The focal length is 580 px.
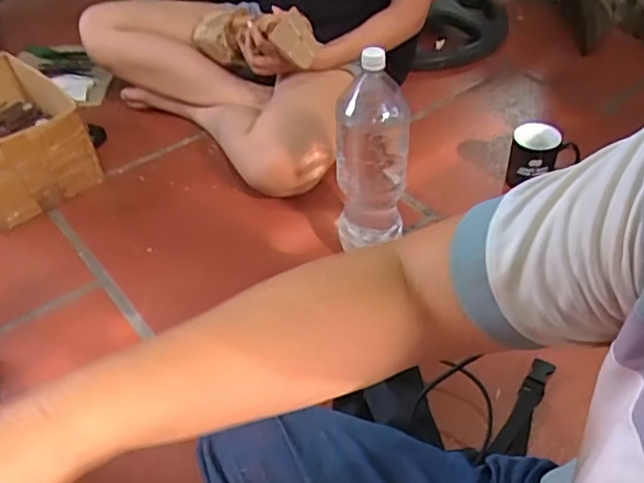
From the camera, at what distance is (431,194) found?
1.066 metres

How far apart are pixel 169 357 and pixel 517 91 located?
120.4cm

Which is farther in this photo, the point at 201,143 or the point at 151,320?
the point at 201,143

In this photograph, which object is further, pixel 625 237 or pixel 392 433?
pixel 392 433

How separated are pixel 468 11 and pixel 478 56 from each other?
0.521ft

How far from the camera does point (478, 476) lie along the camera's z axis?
19.51 inches

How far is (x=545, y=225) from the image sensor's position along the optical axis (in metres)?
0.274

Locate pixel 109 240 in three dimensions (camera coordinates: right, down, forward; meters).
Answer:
(-0.359, 0.002, 1.008)

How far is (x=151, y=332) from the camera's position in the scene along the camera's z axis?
2.891ft

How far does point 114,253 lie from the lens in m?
0.984

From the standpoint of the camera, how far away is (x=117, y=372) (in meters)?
0.257

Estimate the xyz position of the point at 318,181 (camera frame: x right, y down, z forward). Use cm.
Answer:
(-0.6, -10.2, 104.9)

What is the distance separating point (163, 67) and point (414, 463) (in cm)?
98.1

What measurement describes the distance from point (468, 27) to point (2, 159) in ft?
3.477

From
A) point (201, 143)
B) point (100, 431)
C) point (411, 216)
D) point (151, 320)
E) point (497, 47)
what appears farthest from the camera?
point (497, 47)

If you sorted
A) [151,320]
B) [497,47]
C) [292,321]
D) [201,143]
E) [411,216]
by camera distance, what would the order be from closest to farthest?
[292,321] < [151,320] < [411,216] < [201,143] < [497,47]

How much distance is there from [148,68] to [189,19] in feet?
0.436

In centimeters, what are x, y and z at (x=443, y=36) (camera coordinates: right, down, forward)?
(29.1, -47.9, 144.2)

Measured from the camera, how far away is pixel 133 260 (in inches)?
38.49

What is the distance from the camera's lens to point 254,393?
0.288 m

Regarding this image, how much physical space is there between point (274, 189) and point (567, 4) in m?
0.960

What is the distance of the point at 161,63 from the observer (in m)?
1.229

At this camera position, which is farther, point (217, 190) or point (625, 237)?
point (217, 190)
